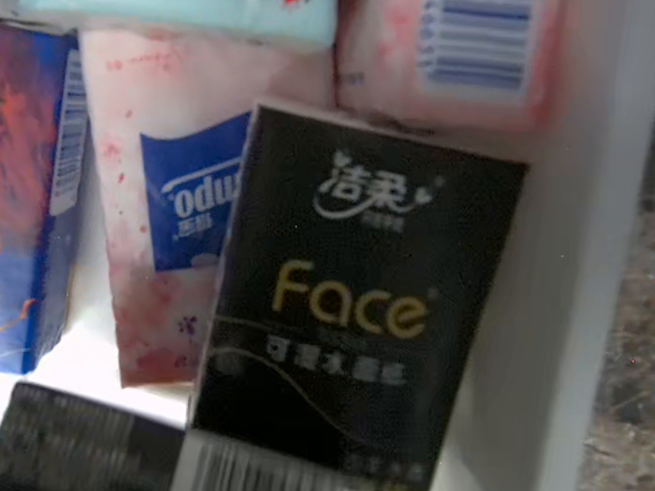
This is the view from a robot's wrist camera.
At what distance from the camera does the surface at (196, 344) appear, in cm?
13.0 cm
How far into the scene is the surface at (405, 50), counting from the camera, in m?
0.101 m
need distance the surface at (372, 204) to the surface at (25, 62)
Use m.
0.075 m
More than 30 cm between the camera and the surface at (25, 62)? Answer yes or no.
no
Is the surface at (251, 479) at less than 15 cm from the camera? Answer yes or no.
yes
